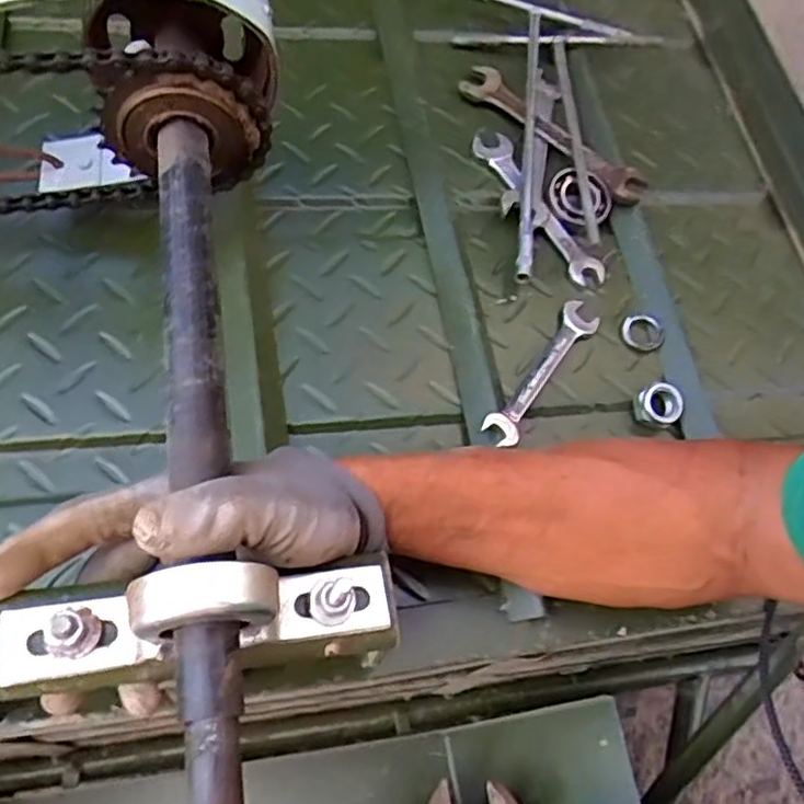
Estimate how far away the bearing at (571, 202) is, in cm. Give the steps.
Edges: (546, 199), (612, 199)
Physical size parallel to the image plane ≈ 5.1 cm
Size in the image = 612 − 546 = 66 px
Focal length ≈ 730 px
Depth = focal length × physical size ÷ size in the image = 730 × 5.1 ÷ 66 = 56.4 cm
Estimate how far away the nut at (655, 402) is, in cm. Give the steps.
Edges: (632, 405), (684, 405)
Physical size parallel to the image plane ≈ 3.5 cm
Size in the image = 684 − 632 = 52 px
Depth = focal length × physical size ÷ size in the image = 730 × 3.5 ÷ 52 = 49.1 cm
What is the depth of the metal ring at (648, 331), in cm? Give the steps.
Edges: (619, 333), (664, 333)
Physical size parallel to the image plane ≈ 3.2 cm
Size in the image = 664 − 619 = 45 px
Depth = focal length × physical size ÷ size in the image = 730 × 3.2 ÷ 45 = 51.9 cm
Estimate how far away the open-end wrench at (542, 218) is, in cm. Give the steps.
Edges: (475, 134), (589, 285)
Physical size parallel to the image plane ≈ 14.4 cm
Size in the image = √((589 − 475)² + (285 − 134)²) = 189 px
Depth = focal length × physical size ÷ size in the image = 730 × 14.4 ÷ 189 = 55.6 cm
